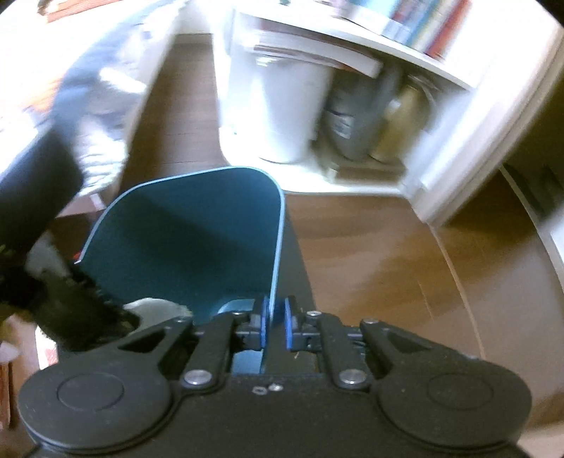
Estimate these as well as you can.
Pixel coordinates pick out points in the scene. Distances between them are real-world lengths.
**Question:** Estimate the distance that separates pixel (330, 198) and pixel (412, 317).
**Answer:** 36.6cm

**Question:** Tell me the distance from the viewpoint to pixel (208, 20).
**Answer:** 108.8cm

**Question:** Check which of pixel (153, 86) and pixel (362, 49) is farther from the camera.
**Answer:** pixel (153, 86)

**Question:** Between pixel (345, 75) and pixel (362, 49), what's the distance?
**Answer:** 13.6cm

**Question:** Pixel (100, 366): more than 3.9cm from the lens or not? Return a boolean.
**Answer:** true

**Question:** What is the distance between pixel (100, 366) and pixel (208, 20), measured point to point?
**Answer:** 169.2cm

